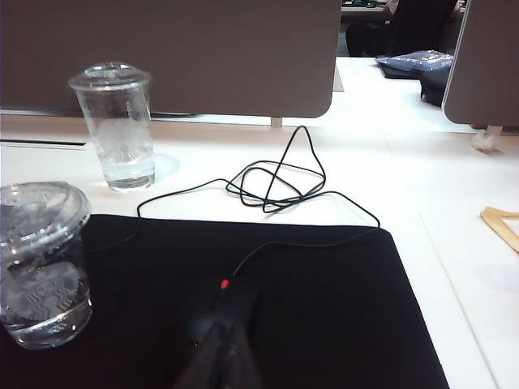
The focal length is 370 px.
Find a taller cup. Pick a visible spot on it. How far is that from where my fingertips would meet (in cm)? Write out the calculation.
Where the fingertips would meet: pixel (229, 336), depth ≈ 9.6 cm
Taller cup: pixel (110, 89), depth ≈ 42.1 cm
Ahead = object depth - fingertip depth = 42.1 - 9.6 = 32.5 cm
Right of the fingertips ≈ -16.5 cm
Down from the fingertips ≈ -15.5 cm
Total distance = sqrt(ahead^2 + right^2 + down^2) = sqrt(32.5^2 + (-16.5)^2 + (-15.5)^2) = 39.6 cm
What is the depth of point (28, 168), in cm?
56.2
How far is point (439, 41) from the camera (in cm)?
284.7
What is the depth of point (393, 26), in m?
2.60
